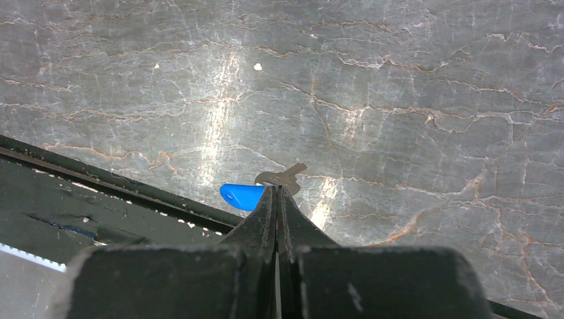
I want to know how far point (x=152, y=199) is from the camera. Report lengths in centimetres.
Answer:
31.6 cm.
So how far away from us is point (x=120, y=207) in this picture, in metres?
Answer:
0.319 m.
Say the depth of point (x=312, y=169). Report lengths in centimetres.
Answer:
27.7 cm.
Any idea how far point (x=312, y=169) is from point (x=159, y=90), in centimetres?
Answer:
16.7 cm.
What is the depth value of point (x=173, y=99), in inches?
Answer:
11.0 in.
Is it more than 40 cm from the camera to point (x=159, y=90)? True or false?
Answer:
False.
